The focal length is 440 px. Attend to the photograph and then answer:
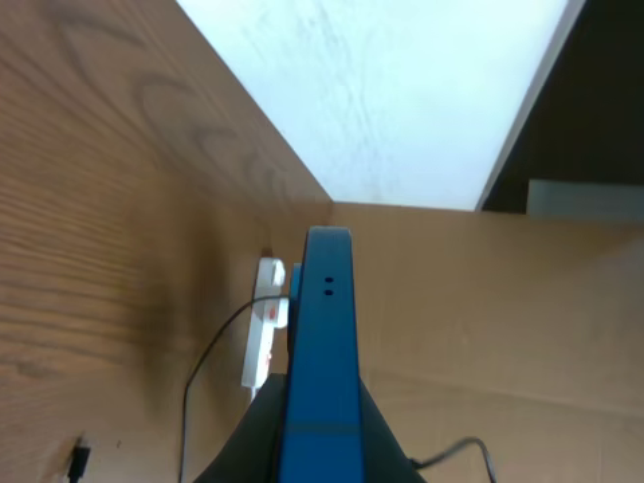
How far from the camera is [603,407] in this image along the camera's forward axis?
0.901 m

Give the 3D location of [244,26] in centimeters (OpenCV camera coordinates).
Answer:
(-8.1, -22.7, 45.6)

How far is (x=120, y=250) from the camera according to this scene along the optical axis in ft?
1.266

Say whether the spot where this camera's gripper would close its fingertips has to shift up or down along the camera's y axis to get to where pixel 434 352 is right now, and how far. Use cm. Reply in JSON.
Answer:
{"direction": "down", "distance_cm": 22.3}

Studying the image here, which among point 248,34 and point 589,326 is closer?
point 248,34

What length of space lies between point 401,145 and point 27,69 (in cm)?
54.5

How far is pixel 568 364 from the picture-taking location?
932 mm

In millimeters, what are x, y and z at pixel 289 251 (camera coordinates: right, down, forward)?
(-65, 20, 862)

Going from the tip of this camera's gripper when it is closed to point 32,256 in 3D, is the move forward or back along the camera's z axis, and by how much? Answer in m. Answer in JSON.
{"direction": "forward", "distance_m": 0.205}

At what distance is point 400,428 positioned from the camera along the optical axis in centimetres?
99.9

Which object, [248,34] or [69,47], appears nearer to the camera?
[69,47]

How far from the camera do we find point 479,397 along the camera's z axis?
0.969 meters

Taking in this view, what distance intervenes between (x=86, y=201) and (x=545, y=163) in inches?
35.77

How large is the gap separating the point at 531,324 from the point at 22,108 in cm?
98.9

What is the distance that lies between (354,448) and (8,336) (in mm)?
314

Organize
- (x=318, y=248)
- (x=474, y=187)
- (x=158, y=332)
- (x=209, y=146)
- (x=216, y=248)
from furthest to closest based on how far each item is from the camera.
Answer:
(x=474, y=187) > (x=216, y=248) > (x=209, y=146) > (x=158, y=332) > (x=318, y=248)

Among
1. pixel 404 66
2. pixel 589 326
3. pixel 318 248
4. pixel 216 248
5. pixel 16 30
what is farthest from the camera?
pixel 589 326

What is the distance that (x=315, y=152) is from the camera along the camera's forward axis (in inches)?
31.80

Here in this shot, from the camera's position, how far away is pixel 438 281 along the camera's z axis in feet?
3.403

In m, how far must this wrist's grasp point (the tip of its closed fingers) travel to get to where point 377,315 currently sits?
0.986

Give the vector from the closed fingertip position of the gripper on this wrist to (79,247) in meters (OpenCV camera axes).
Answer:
(-0.189, -0.029, 0.246)

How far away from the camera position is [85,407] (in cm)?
36.3

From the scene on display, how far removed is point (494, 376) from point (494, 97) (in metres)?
0.671

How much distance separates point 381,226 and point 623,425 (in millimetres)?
661

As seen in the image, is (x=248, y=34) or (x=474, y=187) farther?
(x=474, y=187)

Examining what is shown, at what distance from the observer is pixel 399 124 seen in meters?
0.639

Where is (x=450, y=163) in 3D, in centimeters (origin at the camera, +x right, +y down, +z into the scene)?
(22.3, -13.7, 76.3)
